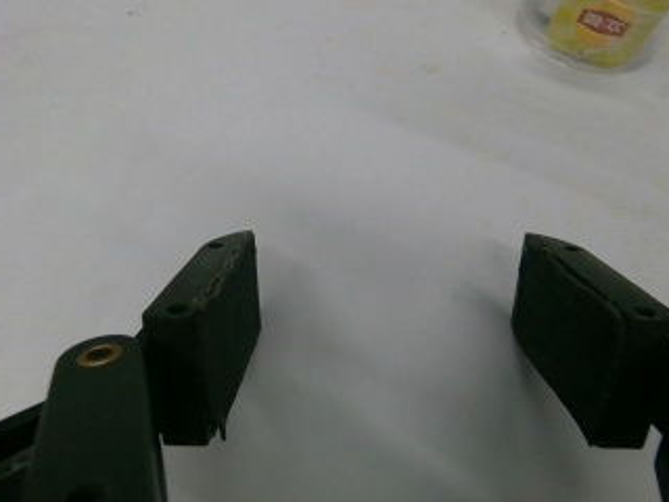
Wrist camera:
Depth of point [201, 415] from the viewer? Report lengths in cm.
6.8cm

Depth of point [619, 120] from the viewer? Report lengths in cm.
14.4cm

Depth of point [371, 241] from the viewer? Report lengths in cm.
12.4cm

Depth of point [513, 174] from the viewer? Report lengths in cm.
13.4cm

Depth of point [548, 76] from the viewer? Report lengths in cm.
15.4cm

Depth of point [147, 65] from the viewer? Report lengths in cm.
15.7cm

